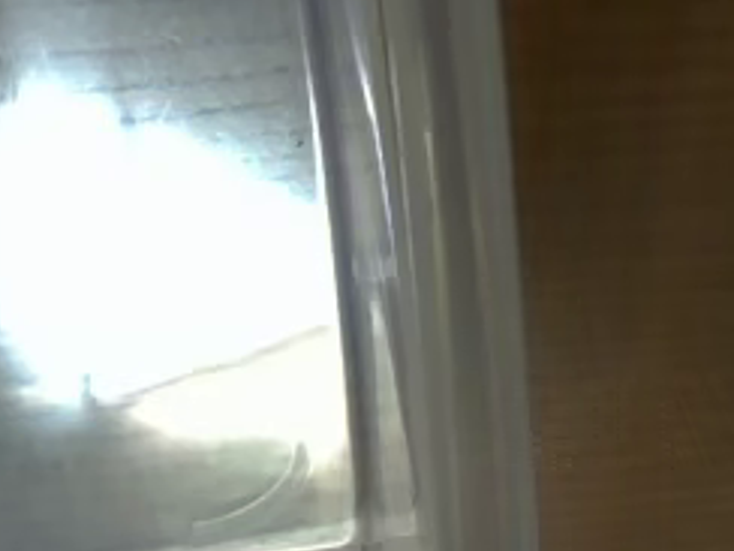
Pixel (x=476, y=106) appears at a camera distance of 16 cm.
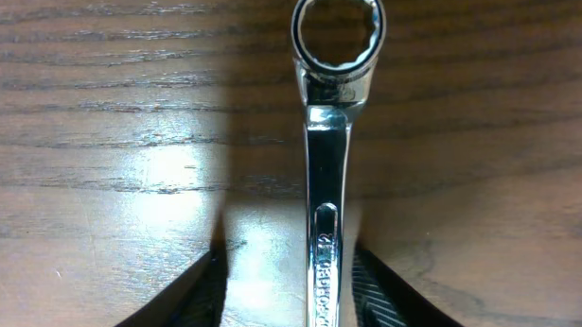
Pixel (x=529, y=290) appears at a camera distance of 10 cm.
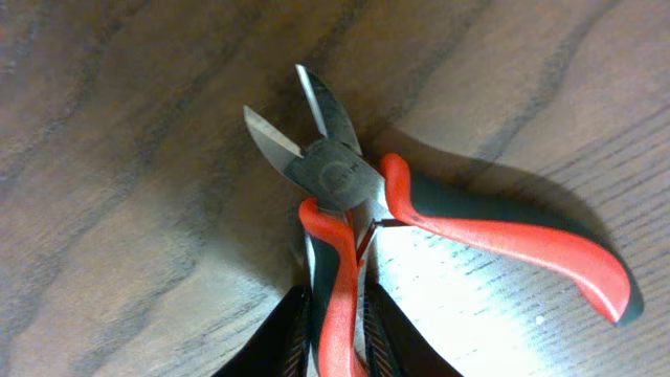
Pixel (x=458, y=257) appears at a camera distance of 9 cm.
